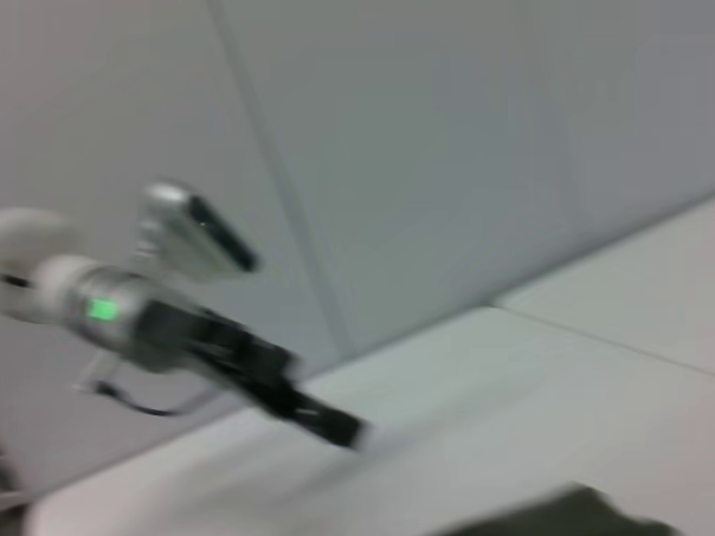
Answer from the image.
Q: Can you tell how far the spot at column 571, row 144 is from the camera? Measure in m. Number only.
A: 0.978
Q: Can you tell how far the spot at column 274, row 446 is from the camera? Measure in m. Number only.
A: 0.755
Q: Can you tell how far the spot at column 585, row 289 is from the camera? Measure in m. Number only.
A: 0.913
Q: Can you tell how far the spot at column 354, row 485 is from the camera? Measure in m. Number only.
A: 0.631
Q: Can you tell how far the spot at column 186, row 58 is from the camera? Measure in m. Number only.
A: 0.794
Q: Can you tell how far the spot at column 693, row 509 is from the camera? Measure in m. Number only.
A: 0.468
